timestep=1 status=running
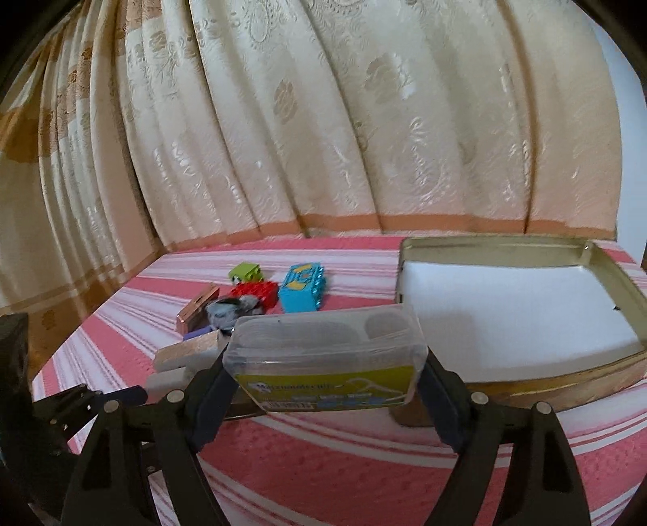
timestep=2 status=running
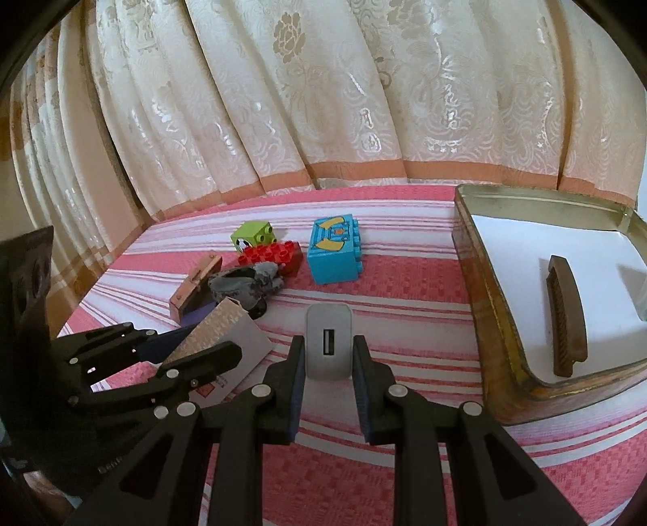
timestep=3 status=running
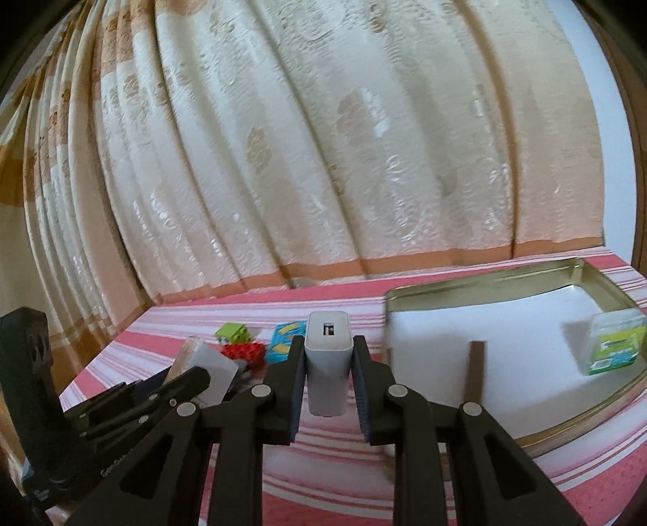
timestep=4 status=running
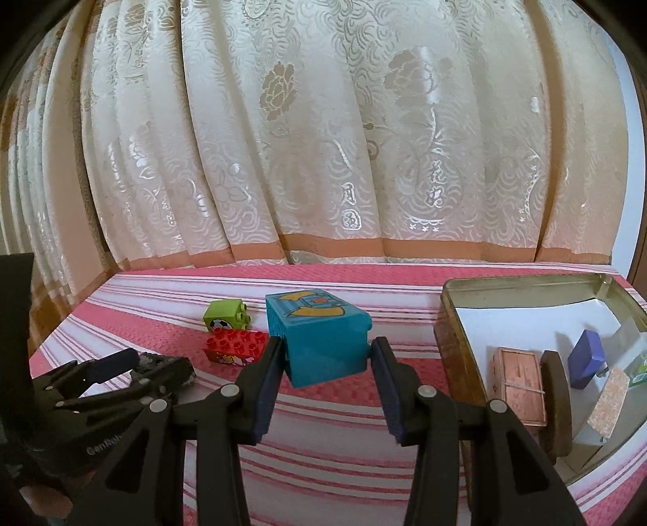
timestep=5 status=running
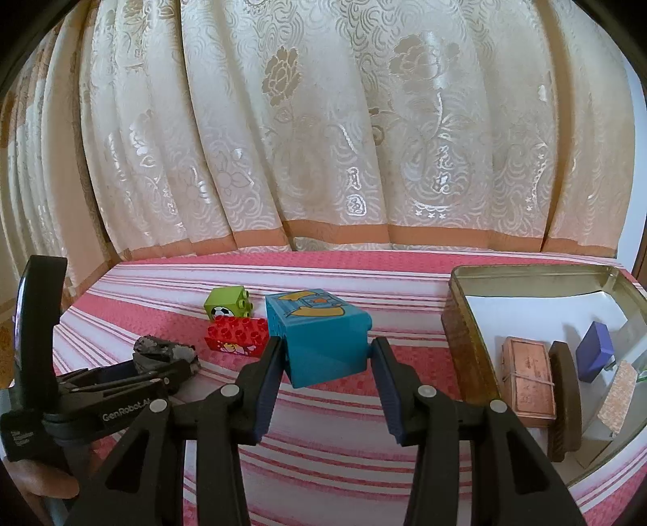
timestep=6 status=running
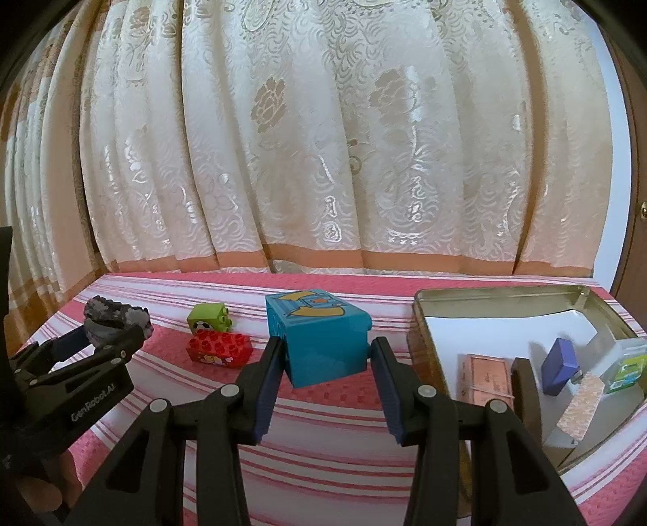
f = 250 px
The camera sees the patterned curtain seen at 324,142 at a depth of 11 inches.
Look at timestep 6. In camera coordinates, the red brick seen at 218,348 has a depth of 8 inches.
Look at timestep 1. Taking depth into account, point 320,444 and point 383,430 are 2 inches apart.
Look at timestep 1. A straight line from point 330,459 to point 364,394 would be 3 inches long.
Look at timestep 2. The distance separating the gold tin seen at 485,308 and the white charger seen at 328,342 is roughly 4 inches.
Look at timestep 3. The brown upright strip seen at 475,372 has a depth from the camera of 6 inches.
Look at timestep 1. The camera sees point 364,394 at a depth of 4 inches.
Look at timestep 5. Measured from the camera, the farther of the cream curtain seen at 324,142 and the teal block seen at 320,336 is the cream curtain.
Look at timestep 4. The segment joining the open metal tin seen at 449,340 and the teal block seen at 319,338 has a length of 5 inches.
